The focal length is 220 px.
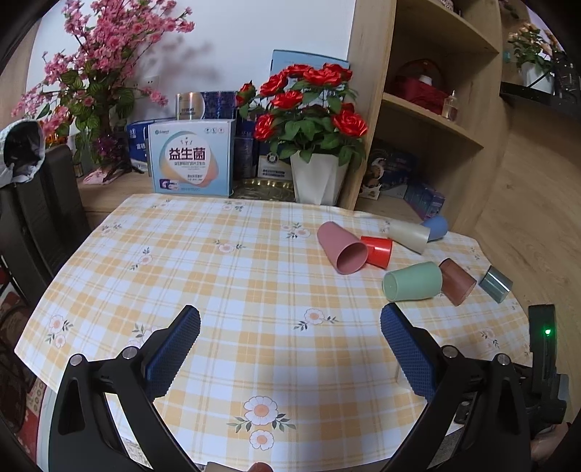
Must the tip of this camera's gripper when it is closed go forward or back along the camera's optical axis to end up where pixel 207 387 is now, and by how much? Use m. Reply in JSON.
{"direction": "forward", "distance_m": 0.082}

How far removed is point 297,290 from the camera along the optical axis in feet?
1.206

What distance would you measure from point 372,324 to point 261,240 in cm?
27.3

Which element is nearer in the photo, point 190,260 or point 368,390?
point 368,390

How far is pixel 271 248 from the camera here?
450 millimetres

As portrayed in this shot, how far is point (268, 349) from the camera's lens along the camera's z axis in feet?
0.896

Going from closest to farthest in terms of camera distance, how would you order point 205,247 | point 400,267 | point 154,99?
point 205,247, point 400,267, point 154,99

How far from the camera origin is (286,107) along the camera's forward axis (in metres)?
0.399

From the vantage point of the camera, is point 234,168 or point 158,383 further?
point 234,168

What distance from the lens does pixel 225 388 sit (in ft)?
0.713

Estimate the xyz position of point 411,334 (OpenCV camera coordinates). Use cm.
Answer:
(5.3, 4.0, 7.9)

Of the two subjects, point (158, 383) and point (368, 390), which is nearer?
point (158, 383)

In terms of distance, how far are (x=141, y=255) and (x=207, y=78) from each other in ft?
2.404

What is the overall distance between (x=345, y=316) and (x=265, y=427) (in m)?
0.209

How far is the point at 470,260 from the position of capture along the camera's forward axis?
0.530m

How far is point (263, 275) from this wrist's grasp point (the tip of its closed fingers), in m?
0.259

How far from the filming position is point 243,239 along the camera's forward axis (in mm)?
460

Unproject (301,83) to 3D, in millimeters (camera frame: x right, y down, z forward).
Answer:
(26, -334, 390)

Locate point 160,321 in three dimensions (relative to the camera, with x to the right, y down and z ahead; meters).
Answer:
(-0.188, 0.117, 0.272)

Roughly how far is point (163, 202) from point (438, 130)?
1.038 meters

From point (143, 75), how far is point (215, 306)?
101.4cm

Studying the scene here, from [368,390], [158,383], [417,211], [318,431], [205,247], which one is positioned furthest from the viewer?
[417,211]

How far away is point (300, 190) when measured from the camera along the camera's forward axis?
24.22 inches

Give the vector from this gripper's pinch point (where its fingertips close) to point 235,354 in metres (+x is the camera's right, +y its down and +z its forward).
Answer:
(-0.069, 0.112, 0.127)

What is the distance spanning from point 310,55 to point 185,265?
2.462 feet

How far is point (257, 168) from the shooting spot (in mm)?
804

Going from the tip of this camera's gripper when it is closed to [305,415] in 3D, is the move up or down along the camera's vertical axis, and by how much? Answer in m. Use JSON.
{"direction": "down", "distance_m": 0.169}
